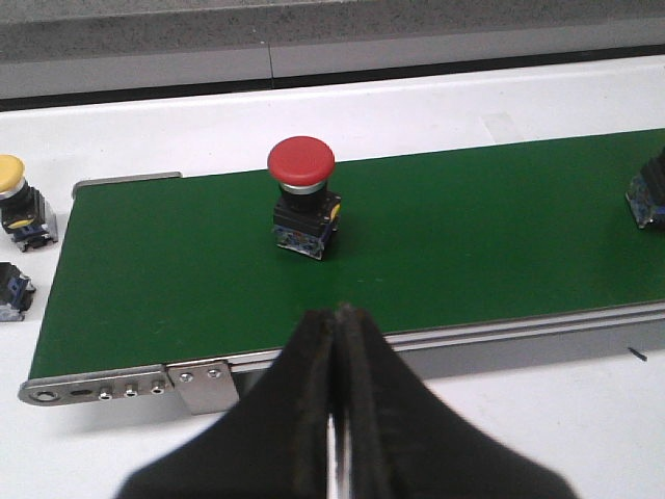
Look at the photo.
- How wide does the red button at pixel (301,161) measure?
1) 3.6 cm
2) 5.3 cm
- 1
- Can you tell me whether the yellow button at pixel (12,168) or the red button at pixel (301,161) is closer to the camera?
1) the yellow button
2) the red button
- 2
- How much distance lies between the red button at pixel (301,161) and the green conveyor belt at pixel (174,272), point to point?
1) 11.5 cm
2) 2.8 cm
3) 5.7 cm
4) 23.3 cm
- 1
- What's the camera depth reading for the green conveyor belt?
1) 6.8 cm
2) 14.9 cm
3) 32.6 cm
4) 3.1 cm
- 3
